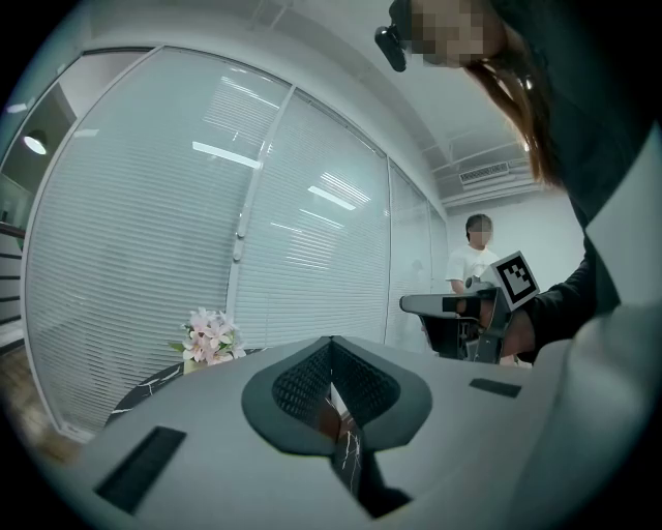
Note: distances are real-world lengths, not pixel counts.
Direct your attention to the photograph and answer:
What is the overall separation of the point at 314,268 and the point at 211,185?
620 millimetres

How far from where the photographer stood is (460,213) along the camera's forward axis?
2.49m

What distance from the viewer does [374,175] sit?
1205 millimetres

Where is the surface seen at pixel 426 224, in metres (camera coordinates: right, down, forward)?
(1.269, -0.522, 1.833)

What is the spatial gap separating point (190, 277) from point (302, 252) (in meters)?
0.50

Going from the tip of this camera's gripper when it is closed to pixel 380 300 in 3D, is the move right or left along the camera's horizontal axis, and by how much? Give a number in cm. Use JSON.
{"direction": "right", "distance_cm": 36.9}

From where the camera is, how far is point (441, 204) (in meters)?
2.46

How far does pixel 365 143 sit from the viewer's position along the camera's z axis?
1.18 metres

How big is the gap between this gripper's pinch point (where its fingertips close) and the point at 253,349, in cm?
65.6

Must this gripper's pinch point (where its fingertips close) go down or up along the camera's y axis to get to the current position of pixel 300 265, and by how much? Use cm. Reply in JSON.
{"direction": "up", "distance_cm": 4.5}

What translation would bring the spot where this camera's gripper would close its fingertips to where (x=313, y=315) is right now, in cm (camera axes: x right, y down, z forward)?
(-9.3, 21.8, 68.5)

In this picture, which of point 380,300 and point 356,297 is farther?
point 380,300

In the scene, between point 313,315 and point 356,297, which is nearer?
point 313,315

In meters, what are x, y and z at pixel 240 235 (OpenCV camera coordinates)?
(-0.361, -0.114, 0.574)

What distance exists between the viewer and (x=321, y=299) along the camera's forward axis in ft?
2.71

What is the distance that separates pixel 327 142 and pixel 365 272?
946 mm

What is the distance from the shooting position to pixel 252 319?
618 mm

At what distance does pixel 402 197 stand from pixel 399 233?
453 millimetres

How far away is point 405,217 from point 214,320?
1667 mm

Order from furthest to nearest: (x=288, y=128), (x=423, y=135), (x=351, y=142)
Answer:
1. (x=423, y=135)
2. (x=351, y=142)
3. (x=288, y=128)

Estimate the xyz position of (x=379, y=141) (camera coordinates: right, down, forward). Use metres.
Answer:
(0.498, -1.249, 1.313)

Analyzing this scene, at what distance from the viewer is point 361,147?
1.14 m

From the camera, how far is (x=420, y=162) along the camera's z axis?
2006 mm

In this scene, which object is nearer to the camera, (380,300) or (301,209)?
(301,209)

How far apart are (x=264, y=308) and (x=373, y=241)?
2.800 ft

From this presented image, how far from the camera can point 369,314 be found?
3.460ft

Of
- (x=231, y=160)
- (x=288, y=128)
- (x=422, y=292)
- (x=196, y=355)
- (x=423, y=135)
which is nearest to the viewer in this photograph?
(x=196, y=355)
